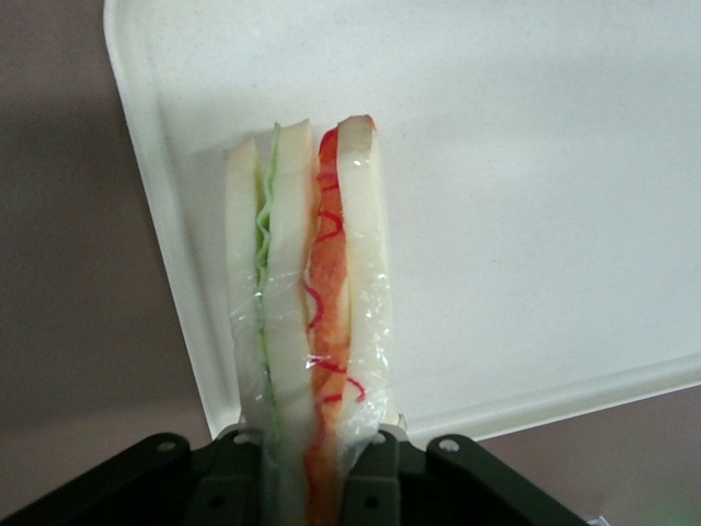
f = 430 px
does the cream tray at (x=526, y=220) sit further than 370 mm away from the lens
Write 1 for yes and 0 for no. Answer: 0
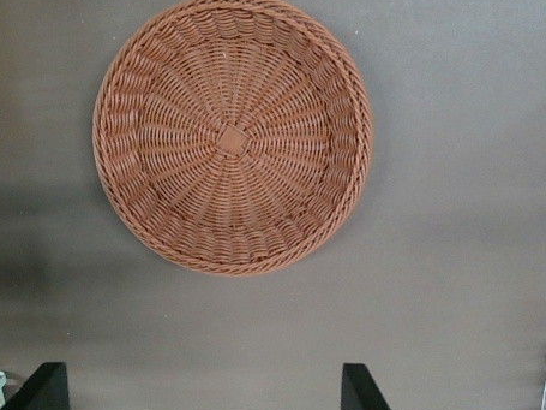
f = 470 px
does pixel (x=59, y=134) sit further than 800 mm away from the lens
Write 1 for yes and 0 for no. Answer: 0
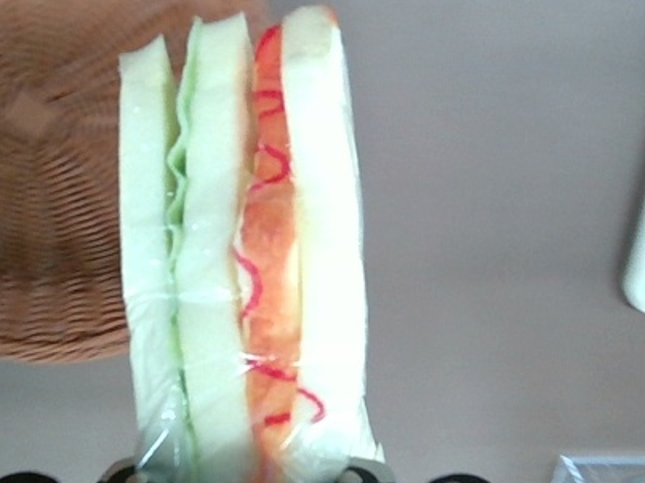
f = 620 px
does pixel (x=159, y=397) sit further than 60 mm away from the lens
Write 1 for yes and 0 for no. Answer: 1
